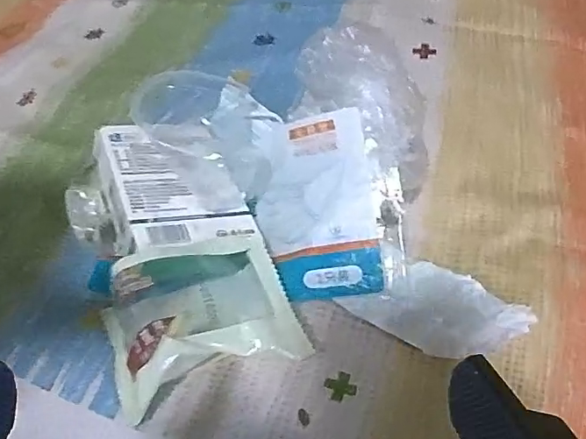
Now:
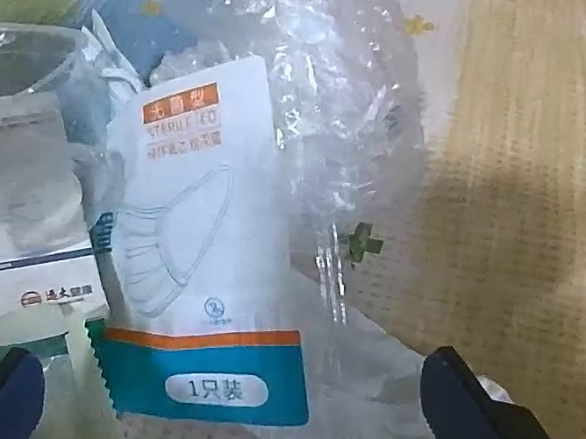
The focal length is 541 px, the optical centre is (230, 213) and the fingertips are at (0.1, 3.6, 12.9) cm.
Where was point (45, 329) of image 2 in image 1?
[235, 248]
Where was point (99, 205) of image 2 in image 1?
[248, 187]
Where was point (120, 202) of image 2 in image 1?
[267, 183]
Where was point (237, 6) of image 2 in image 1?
[343, 82]
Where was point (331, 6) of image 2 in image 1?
[388, 85]
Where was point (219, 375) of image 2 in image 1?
[336, 268]
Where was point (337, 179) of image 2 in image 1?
[388, 172]
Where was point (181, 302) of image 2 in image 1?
[315, 230]
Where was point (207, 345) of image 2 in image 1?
[330, 250]
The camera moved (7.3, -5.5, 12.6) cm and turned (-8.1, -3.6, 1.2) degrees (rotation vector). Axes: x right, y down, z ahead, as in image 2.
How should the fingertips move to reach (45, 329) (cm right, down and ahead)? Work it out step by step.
In image 1: (235, 248)
Lens distortion: noticeable, but triangulation still works here
With the camera's turn undone = (235, 248) rotated by (8.1, 3.6, -1.2) degrees = (269, 171)
Parallax in x = 269 - 45 = 224 px
Pixels from centre = 269 - 230 = 39 px
Depth = (focal length * move right - pixels from centre * move ahead) / parallax = (541 * 7.3 - 39 * 12.6) / 224 = (3949.3 - 491.4) / 224 = 3457.9 / 224 = 15.4 cm
Right of the camera ~ -5.6 cm
Down from the camera ~ 3.5 cm
Offset = (right, down, depth) - fingertips = (-5.6, 3.5, 15.4) - (0.1, 3.6, 12.9) = (-5.7, -0.1, 2.5) cm
Would closing now pinch that exact spot? no
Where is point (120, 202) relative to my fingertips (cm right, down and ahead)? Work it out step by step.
In image 1: (267, 183)
Lens distortion: small
With the camera's turn undone = (267, 183) rotated by (8.1, 3.6, -1.2) degrees = (301, 104)
Parallax in x = 301 - 120 = 181 px
Pixels from centre = 301 - 230 = 71 px
Depth = (focal length * move right - pixels from centre * move ahead) / parallax = (541 * 7.3 - 71 * 12.6) / 181 = (3949.3 - 894.6) / 181 = 3054.7 / 181 = 16.9 cm
Right of the camera = (x - centre x) * depth / focal length = (120 - 230) * 16.9 / 541 = -3.4 cm
Down from the camera = (y - centre y) * depth / focal length = (202 - 213) * 16.9 / 541 = -0.3 cm
Offset = (right, down, depth) - fingertips = (-3.4, -0.3, 16.9) - (0.1, 3.6, 12.9) = (-3.5, -3.9, 4.0) cm
Would closing now pinch that exact spot? no
